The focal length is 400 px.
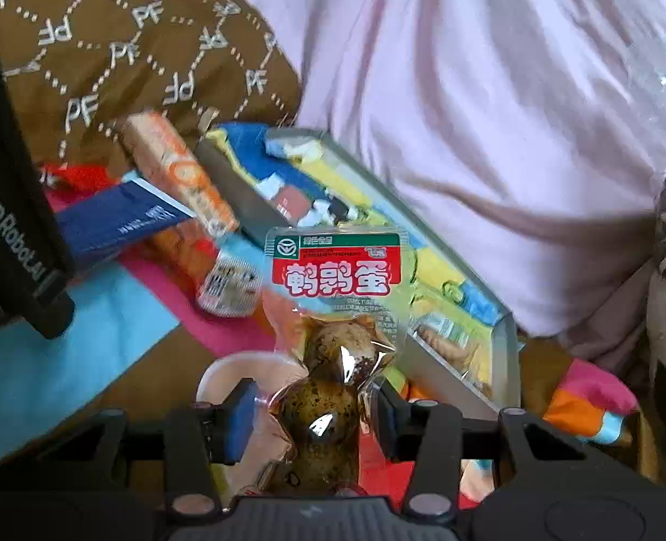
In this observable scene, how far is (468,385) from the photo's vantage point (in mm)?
282

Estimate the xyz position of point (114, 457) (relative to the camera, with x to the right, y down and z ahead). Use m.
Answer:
(-0.042, 0.036, 0.064)

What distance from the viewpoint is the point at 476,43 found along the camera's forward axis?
47.9 centimetres

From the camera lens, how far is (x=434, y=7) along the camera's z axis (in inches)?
18.63

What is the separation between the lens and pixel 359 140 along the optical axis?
0.51 m

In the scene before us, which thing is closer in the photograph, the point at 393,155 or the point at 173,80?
the point at 173,80

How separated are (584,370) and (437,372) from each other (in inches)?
8.20

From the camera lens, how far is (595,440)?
12.35 inches

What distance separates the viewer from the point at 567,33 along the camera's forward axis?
1.522ft

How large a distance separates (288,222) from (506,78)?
418mm

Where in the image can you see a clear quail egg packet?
(334, 304)

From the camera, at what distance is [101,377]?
0.602ft

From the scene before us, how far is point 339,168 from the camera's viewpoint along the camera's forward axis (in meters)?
0.53

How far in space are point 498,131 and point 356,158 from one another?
0.665 feet

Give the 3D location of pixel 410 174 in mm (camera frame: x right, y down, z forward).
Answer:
(101, -125, 510)

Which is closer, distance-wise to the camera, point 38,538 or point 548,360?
point 38,538

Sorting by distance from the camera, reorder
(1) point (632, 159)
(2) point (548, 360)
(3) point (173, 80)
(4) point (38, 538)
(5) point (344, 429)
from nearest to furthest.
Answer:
(4) point (38, 538)
(5) point (344, 429)
(3) point (173, 80)
(2) point (548, 360)
(1) point (632, 159)

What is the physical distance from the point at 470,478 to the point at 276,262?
233 mm
